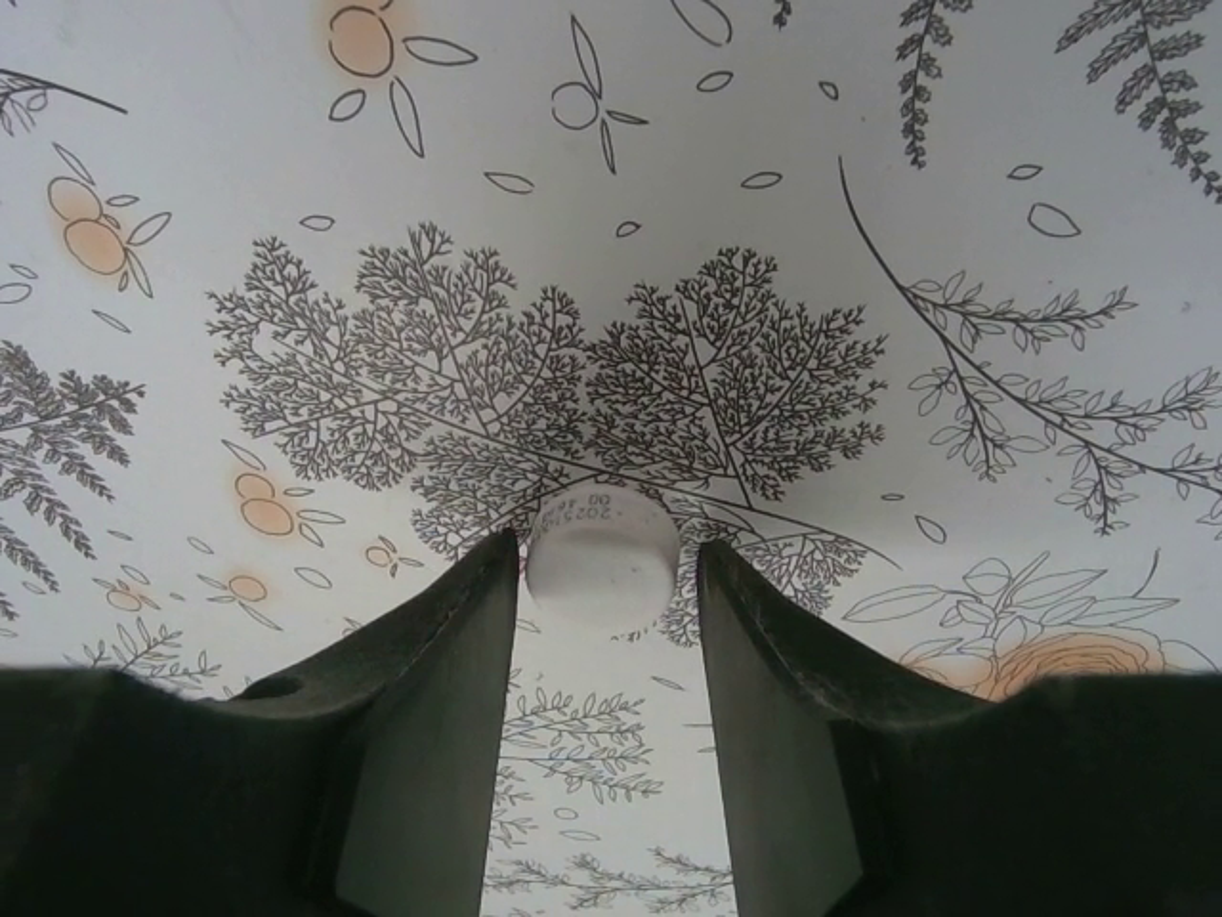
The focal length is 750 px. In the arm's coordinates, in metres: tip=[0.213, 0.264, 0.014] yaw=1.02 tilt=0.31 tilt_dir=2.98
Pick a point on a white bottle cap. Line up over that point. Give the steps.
White bottle cap: at (604, 543)
Where the gripper would land: (605, 552)
Gap right in the picture ≈ 0.001 m
Gap up in the picture ≈ 0.011 m
Picture right, in the arm's axes = (cos(yaw), sin(yaw)) = (cos(1.02), sin(1.02)) = (0.523, 0.852)
Picture up, in the arm's axes = (-sin(yaw), cos(yaw)) = (-0.852, 0.523)
Move = gap right × picture right + gap up × picture up = 0.001 × (0.523, 0.852) + 0.011 × (-0.852, 0.523) = (-0.009, 0.007) m
Target = tip + move = (0.213, 0.264) + (-0.009, 0.007) = (0.204, 0.271) m
Length of the move = √((-0.009)² + 0.007²) = 0.011 m
Already lined up (within 0.02 m)? 0.011 < 0.02, so yes
